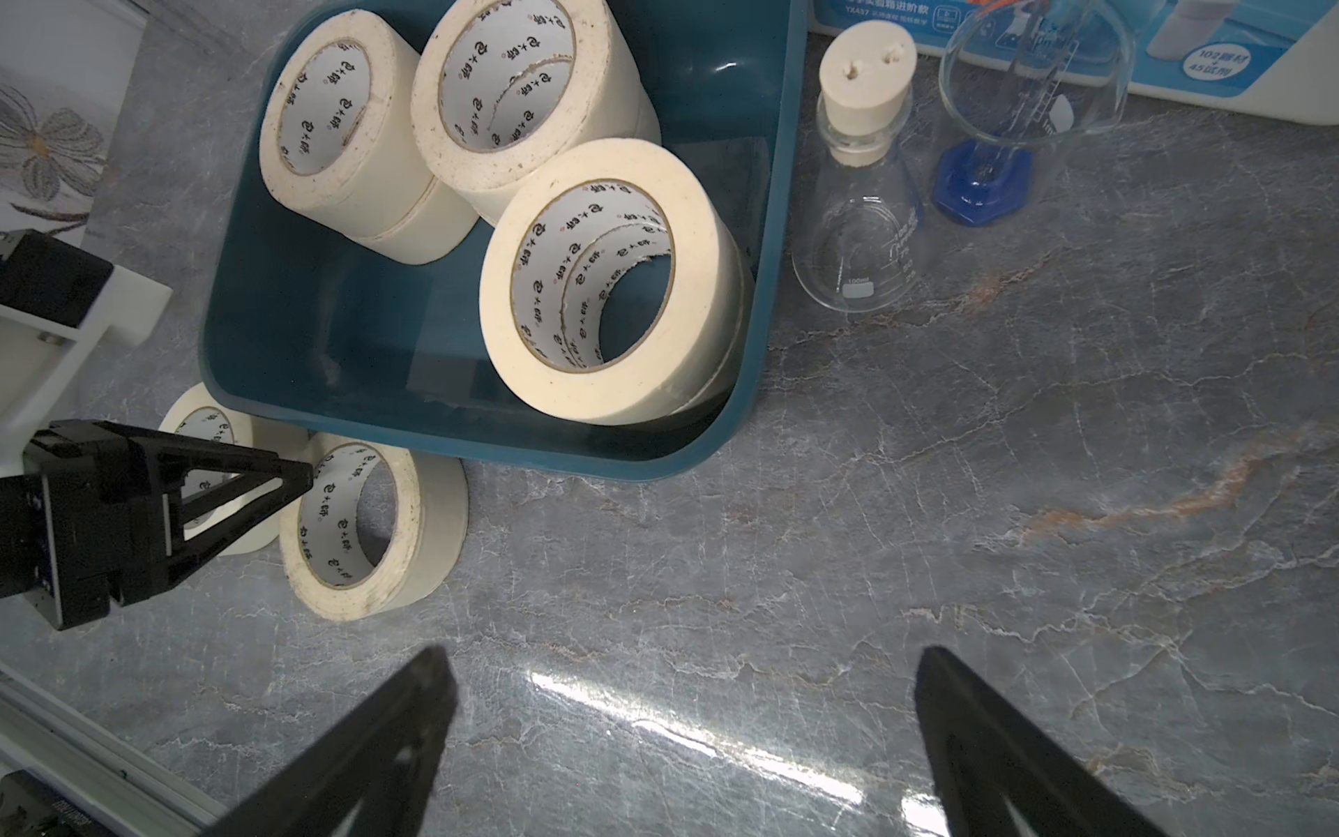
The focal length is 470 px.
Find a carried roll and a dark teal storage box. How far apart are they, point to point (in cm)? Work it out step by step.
Carried roll: pixel (611, 207), depth ~ 22.6 cm
Dark teal storage box: pixel (341, 344), depth ~ 35.3 cm
Difference in the image plane ~ 22.5 cm
Depth difference = 35.3 - 22.6 = 12.7 cm
Total distance = sqrt(difference in the image plane**2 + depth difference**2) = sqrt(22.5**2 + 12.7**2) = 25.8 cm
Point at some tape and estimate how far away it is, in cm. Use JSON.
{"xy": [197, 416], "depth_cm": 35.0}
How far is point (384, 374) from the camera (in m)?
0.337
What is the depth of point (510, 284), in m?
0.216
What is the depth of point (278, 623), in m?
0.339
